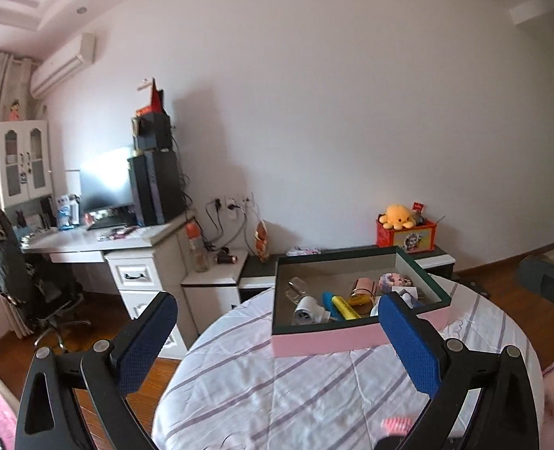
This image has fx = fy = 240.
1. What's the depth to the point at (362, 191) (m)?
~1.373 metres.
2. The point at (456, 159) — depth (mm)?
~1278 millimetres.
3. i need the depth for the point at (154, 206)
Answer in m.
~1.105 metres.
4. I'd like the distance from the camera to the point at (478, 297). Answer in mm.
~337 millimetres.
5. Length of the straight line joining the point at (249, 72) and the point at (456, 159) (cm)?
~145.6 centimetres.
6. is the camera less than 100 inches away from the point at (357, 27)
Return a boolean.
True
